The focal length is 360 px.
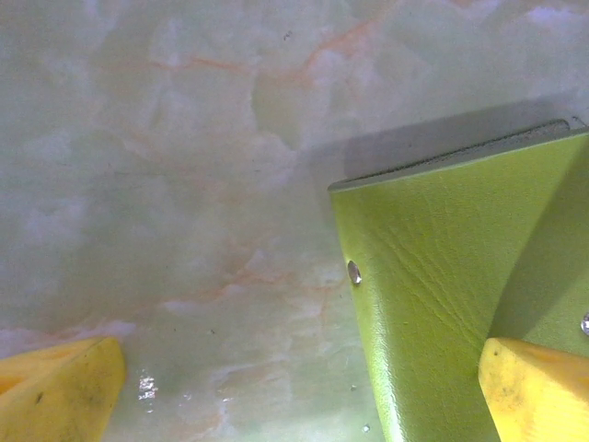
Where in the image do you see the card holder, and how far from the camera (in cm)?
(443, 276), 8.7 cm

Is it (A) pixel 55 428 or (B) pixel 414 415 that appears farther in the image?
(B) pixel 414 415

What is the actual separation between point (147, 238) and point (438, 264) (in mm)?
73

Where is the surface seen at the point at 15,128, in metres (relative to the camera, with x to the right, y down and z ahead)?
(-0.067, -0.022, 0.086)

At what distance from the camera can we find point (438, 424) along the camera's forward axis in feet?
0.302

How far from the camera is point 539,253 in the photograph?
0.090m

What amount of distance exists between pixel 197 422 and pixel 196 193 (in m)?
0.063

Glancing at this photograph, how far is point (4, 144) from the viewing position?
8.6 cm

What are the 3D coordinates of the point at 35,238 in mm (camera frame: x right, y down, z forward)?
(-64, 4, 89)

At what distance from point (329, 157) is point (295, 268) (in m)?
0.031

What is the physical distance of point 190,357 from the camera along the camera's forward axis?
3.82 inches

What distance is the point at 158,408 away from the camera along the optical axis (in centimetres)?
9.7

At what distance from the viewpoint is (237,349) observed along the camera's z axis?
99mm

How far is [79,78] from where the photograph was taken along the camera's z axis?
0.286 feet

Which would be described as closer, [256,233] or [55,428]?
[55,428]

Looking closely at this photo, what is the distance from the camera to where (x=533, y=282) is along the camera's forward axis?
90mm

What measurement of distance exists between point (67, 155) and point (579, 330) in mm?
138
